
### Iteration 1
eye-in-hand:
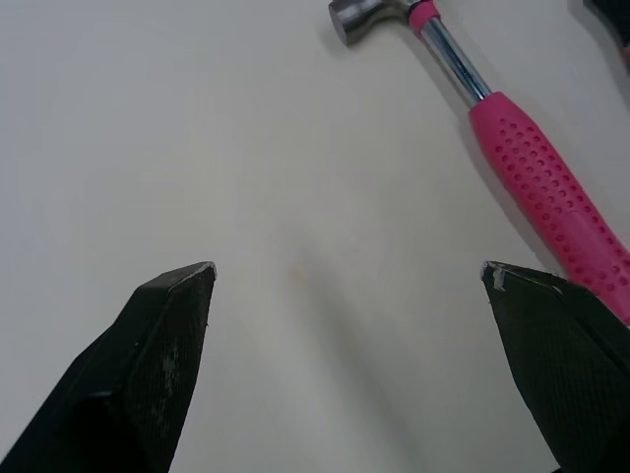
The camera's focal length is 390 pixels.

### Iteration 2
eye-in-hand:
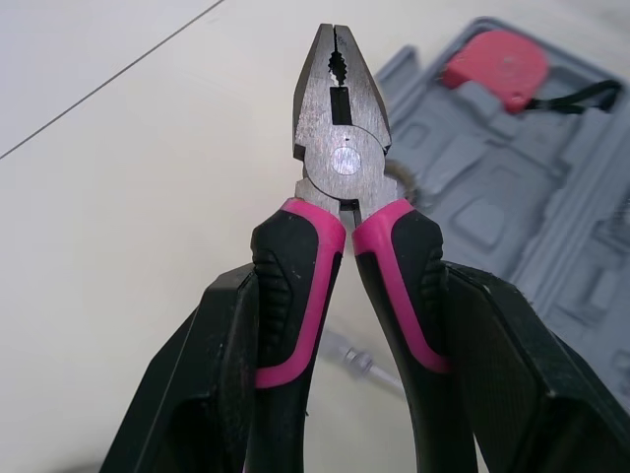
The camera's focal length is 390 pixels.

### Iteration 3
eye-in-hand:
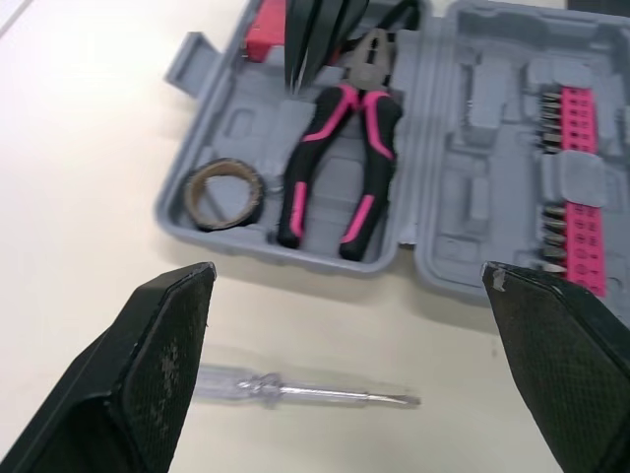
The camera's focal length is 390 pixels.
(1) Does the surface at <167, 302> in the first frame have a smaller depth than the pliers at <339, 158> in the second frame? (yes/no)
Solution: Yes.
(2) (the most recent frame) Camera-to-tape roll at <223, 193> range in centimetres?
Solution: 20.4
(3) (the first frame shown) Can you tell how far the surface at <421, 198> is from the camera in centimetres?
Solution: 16.7
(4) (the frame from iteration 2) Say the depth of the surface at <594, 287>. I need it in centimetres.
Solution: 20.8
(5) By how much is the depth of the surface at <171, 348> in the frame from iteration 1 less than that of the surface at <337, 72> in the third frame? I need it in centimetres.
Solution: 16.8
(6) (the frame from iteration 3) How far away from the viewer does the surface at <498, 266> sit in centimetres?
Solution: 9.2
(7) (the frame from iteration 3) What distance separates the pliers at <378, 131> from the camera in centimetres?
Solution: 20.7
